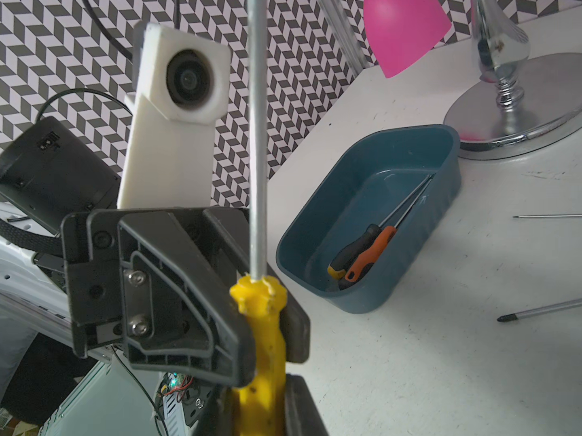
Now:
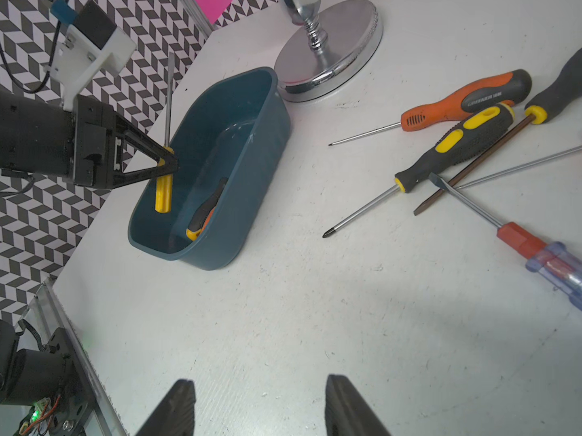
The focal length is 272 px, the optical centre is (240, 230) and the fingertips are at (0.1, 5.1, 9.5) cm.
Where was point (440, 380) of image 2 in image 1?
out of view
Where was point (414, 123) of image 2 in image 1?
out of view
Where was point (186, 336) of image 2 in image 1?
[315, 367]
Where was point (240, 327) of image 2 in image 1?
[380, 382]
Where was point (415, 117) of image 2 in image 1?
out of view
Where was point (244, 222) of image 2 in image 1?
[395, 276]
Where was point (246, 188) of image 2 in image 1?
[406, 245]
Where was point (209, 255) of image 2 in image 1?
[356, 300]
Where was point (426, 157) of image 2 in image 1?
out of view
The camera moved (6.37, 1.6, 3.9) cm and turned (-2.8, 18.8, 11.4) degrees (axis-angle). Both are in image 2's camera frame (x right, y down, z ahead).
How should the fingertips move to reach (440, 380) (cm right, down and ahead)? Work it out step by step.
In image 1: out of view, so can't triangulate
Depth ≈ 16.2 cm
Right of the camera ≈ 11.9 cm
Down from the camera ≈ 8.4 cm
From the fingertips = (right, down, depth) − fingertips = (11.9, 8.4, 16.2) − (0.1, 5.1, 9.5) = (11.8, 3.3, 6.7) cm
Between the fingers? no
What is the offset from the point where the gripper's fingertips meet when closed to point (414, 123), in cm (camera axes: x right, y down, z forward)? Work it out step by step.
In image 1: out of view, so can't triangulate
Depth ≈ 23.6 cm
Right of the camera ≈ 15.0 cm
Down from the camera ≈ -8.8 cm
From the fingertips = (right, down, depth) − fingertips = (15.0, -8.8, 23.6) − (0.1, 5.1, 9.5) = (14.9, -13.9, 14.1) cm
Between the fingers? no
